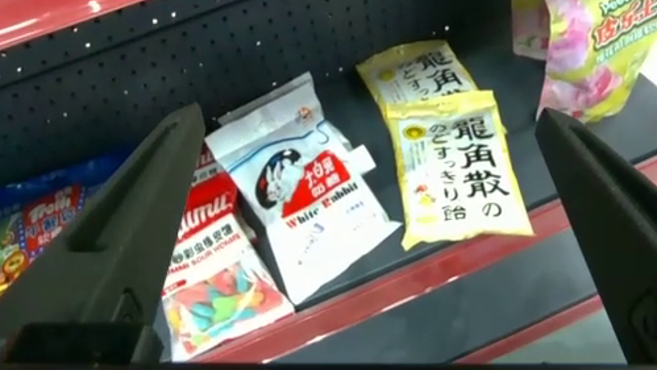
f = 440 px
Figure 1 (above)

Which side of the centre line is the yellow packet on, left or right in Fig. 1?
right

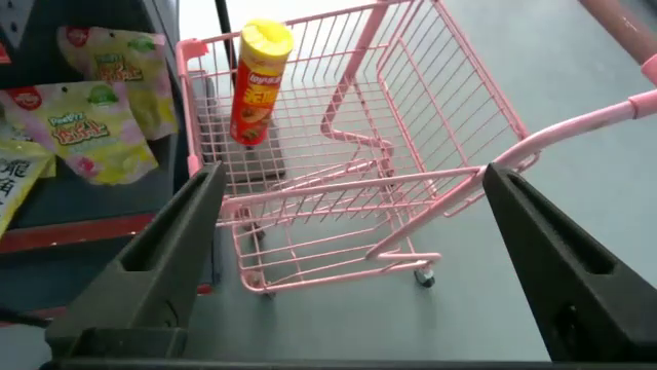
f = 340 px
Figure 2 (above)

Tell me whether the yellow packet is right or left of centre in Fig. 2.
left

